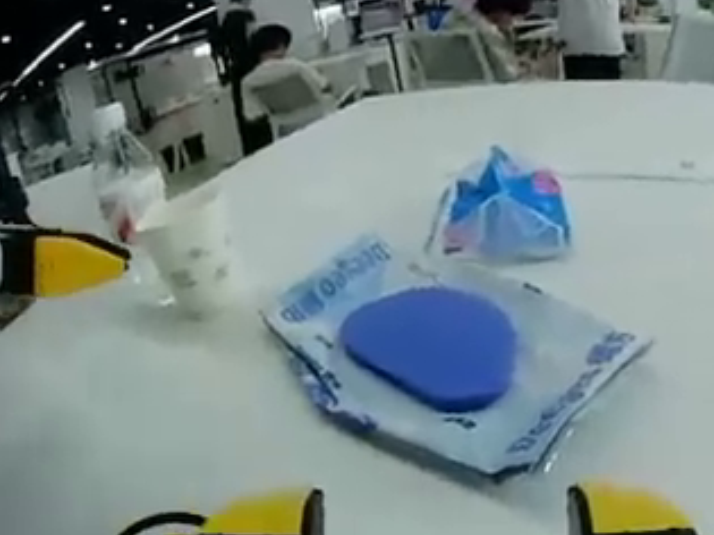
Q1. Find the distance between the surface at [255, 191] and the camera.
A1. about 64.8 cm

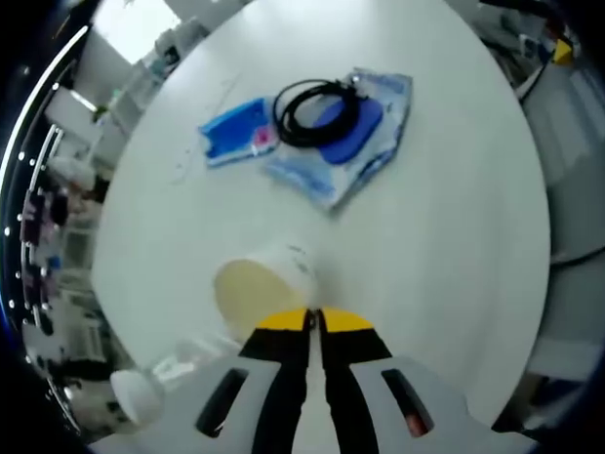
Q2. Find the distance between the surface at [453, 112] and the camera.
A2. about 19.0 cm

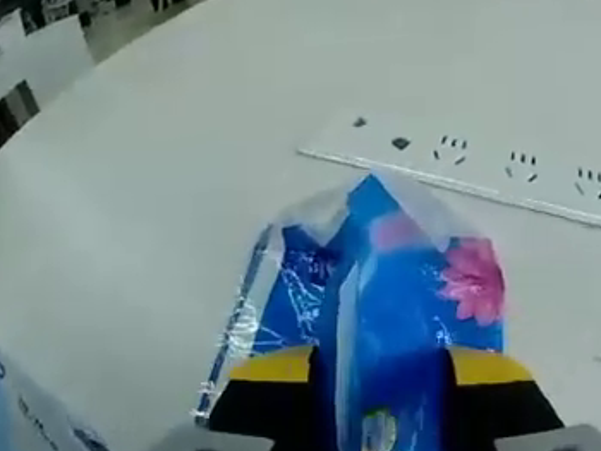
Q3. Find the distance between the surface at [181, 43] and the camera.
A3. about 42.4 cm

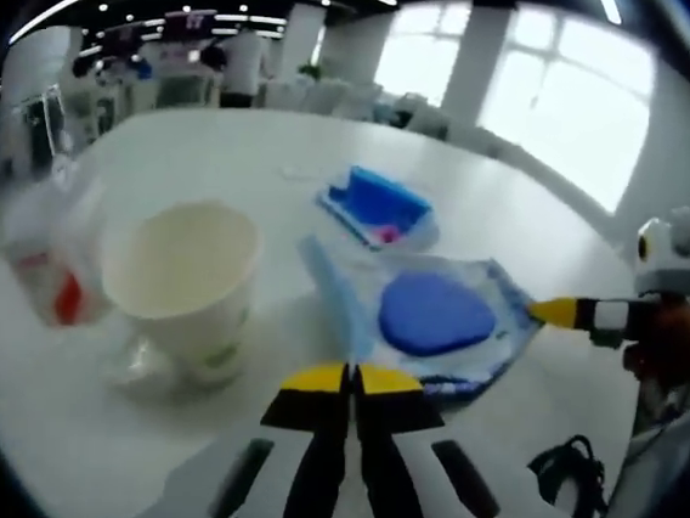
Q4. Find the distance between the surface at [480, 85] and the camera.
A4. about 210.4 cm

